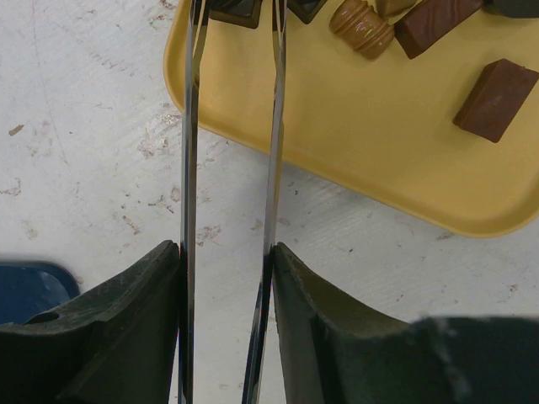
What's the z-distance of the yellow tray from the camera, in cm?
20.5 cm.

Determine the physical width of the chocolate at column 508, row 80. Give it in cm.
2.4 cm.

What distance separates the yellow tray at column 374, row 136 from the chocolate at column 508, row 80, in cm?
6.6 cm.

